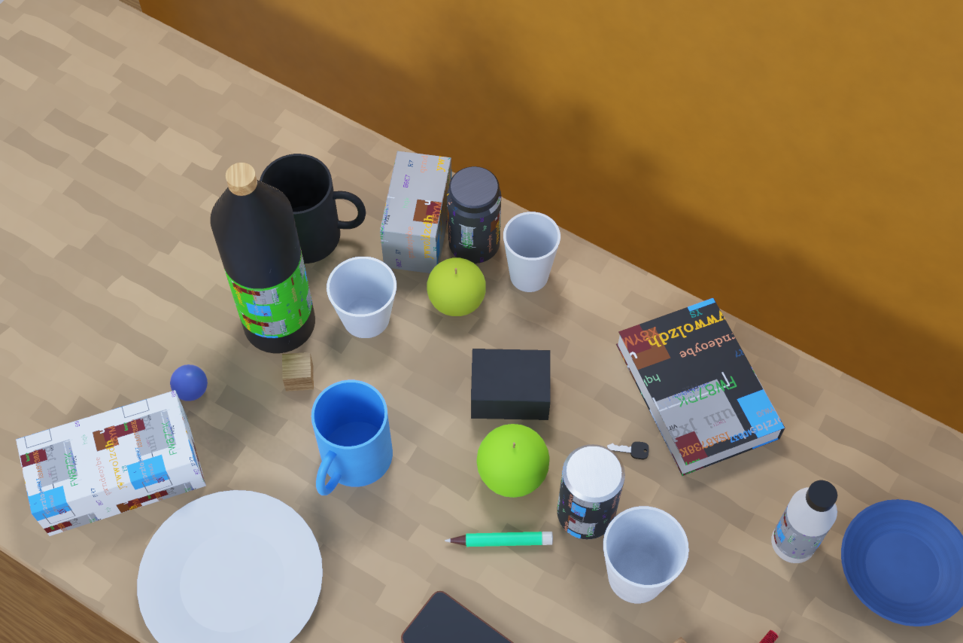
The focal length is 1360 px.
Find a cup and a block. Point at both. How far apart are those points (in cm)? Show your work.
Cup: at (530, 243), depth ≈ 166.9 cm
Block: at (297, 371), depth ≈ 158.7 cm
Offset in the image plane ≈ 31.5 cm
Depth offset = 166.9 - 158.7 = 8.2 cm
Total distance = sqrt(offset in the image plane^2 + depth offset^2) = sqrt(31.5^2 + 8.2^2) = 32.5 cm
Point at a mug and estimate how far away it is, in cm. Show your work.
Location: (305, 194)
Edges: (291, 154), (338, 242)
Size in the image = sqrt((338 - 291)^2 + (242 - 154)^2) = 100 px
True size ≈ 12.4 cm
Distance from the camera = focal length * true size / size in the image = 1360 * 12.4 / 100 = 168.6 cm
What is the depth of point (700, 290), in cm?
196.6
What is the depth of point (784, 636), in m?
1.47
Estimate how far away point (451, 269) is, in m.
1.62
